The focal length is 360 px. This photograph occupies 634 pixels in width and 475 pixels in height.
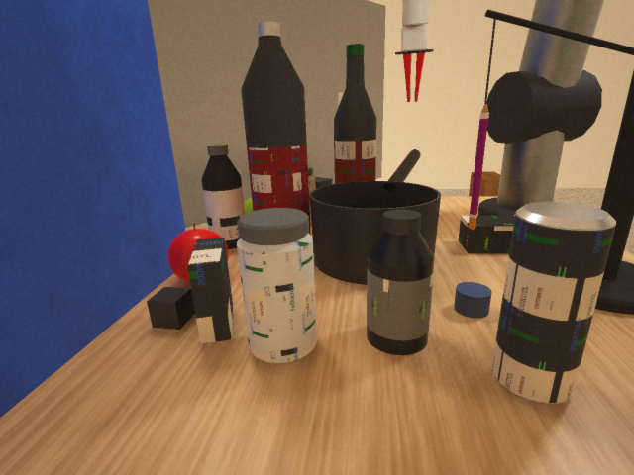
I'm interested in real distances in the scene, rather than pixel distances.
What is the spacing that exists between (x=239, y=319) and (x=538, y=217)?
279 mm

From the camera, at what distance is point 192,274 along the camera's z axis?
1.000ft

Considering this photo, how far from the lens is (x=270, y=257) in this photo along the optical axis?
26.0cm

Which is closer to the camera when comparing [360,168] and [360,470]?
[360,470]

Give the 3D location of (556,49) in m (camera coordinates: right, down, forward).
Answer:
(0.329, -0.258, 0.489)

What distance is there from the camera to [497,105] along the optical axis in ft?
1.858

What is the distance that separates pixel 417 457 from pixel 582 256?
6.06 inches

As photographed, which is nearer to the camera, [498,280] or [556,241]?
[556,241]

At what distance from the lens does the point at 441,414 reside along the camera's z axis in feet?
0.799

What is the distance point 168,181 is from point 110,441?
754 millimetres

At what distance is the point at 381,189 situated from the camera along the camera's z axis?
54.9 centimetres

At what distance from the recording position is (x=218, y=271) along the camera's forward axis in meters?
0.308

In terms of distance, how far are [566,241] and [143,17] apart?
92.2 centimetres

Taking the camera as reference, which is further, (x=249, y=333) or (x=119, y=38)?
(x=119, y=38)

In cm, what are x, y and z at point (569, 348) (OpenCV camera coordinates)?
(16.2, 7.2, 22.9)

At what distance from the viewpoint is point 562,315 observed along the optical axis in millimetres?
221

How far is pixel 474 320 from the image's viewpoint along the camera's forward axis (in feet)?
1.146

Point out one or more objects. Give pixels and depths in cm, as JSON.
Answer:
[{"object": "pot", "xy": [363, 227], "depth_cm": 40.3}, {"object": "can", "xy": [550, 297], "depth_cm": 22.0}, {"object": "bottle", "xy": [275, 126], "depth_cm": 47.1}]
